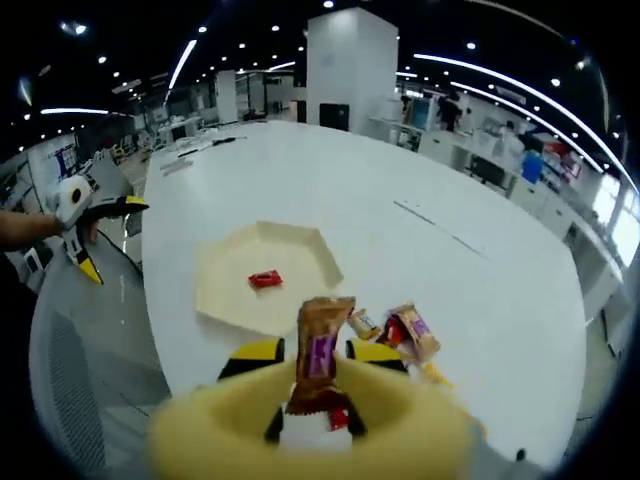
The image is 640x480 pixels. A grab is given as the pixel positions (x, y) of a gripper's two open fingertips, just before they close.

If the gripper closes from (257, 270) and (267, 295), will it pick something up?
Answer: Yes

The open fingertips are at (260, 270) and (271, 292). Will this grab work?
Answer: Yes

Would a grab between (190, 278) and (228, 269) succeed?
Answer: Yes

